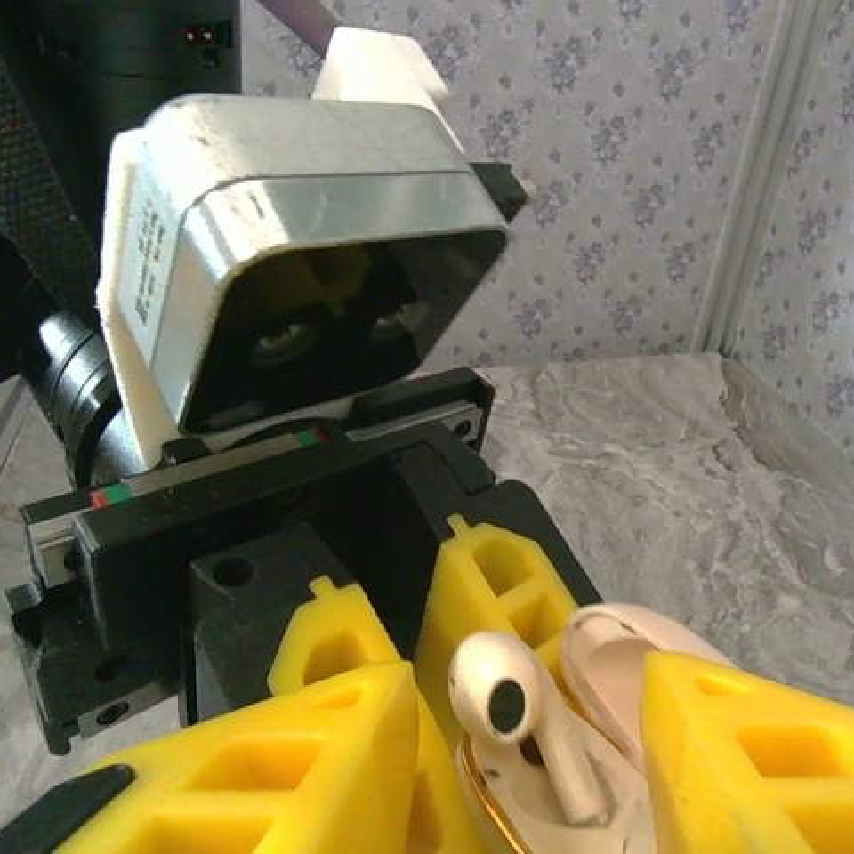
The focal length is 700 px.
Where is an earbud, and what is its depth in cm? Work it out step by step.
Position in the image: (493, 694)
Endpoints: (457, 650), (604, 797)
Apparent span = sqrt((604 - 457)**2 + (797 - 650)**2) = 208 px
True span ~ 3.0 cm
Distance = focal length * true span / apparent span = 700 * 3.0 / 208 = 10.1 cm
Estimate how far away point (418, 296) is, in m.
0.095
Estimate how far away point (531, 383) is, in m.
0.722
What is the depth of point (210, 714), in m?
0.103
